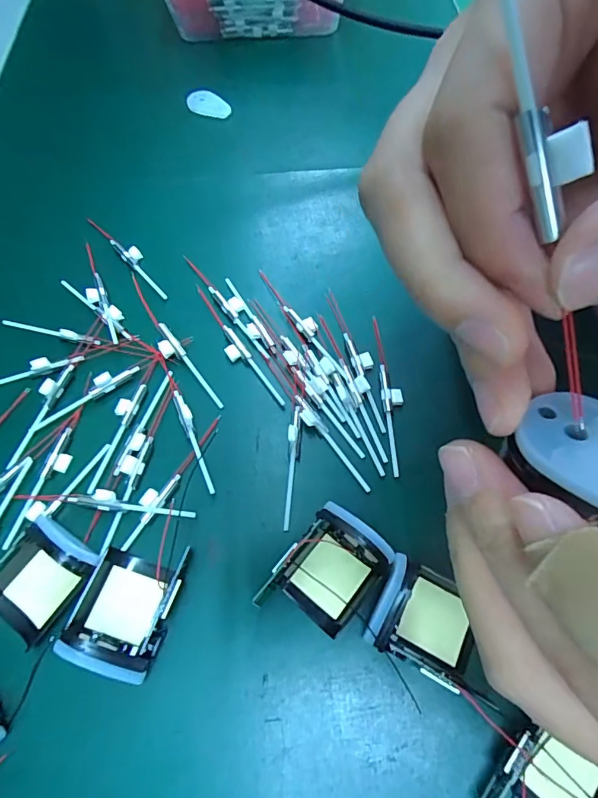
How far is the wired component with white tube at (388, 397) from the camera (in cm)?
23.6
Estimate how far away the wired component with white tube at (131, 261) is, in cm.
28.2
